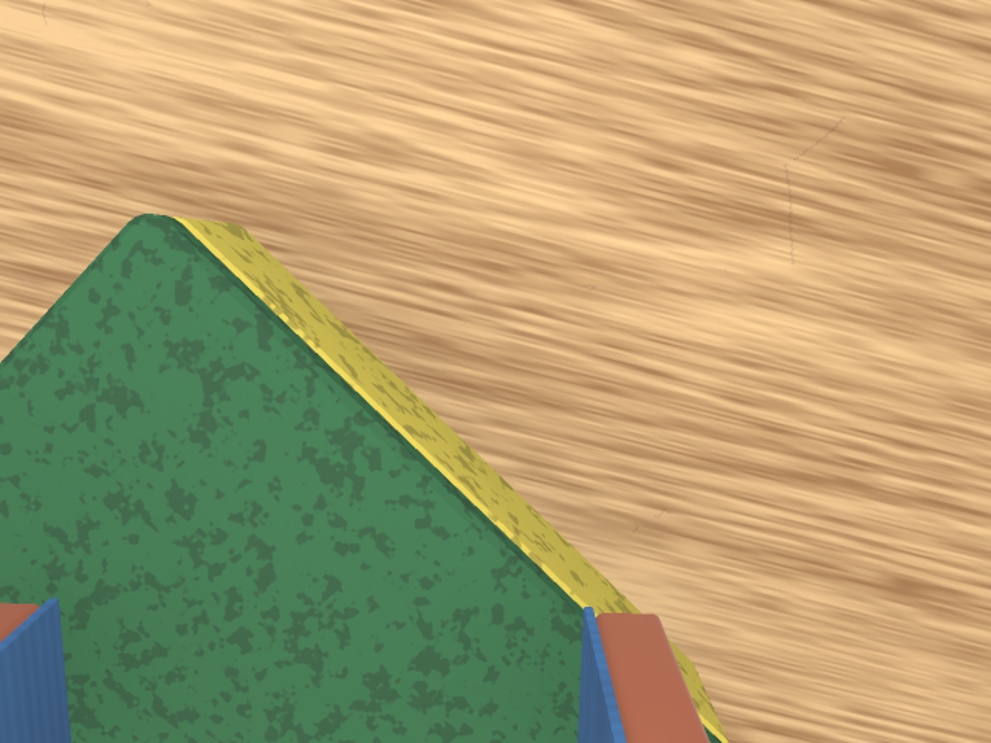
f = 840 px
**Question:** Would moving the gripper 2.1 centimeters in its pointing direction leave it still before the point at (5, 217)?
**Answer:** Yes

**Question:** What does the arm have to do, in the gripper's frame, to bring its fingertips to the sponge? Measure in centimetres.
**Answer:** Left 0.7 centimeters, up 1.9 centimeters and forward 0.5 centimeters

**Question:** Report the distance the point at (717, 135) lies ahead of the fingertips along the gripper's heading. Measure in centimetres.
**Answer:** 4.0 centimeters

